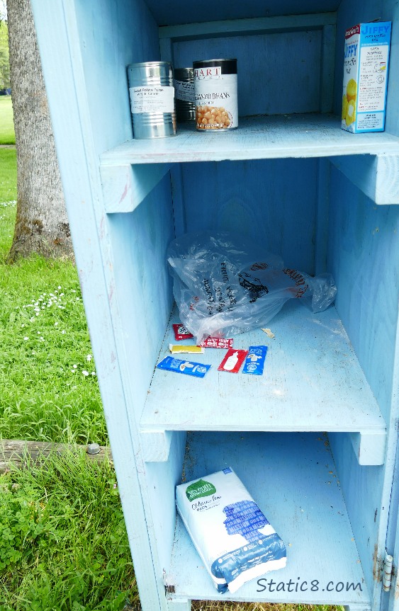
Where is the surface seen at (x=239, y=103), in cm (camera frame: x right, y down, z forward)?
(11, -56, 144)

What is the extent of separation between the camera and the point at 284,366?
1195mm

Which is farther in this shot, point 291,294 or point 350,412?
point 291,294

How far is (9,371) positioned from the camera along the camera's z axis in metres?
2.43

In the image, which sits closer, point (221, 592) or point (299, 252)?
point (221, 592)

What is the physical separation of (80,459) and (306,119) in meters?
1.34

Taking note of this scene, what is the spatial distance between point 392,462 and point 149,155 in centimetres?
71

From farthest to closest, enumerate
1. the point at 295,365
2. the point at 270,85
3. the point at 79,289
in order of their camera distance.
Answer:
the point at 79,289, the point at 270,85, the point at 295,365

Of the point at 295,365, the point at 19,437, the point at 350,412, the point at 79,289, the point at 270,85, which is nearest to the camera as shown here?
the point at 350,412

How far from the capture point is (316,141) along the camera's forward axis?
86 cm

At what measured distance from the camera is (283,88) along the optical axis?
1.43m

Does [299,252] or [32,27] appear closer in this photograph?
[299,252]

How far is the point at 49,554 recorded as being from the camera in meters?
1.58

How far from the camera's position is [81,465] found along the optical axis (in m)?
1.81

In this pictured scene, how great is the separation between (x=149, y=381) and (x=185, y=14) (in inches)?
35.1

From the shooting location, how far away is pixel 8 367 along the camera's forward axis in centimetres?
245

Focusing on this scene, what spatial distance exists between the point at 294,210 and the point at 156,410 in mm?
780

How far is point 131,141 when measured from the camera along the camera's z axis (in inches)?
39.8

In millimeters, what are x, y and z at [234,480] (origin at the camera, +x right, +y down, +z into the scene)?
(93, 461, 1361)

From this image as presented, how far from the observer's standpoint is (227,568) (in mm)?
1136

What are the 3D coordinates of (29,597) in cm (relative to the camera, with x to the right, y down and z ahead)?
(-47, 81, 144)

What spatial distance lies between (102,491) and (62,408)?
1.57ft

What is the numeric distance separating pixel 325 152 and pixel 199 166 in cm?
73
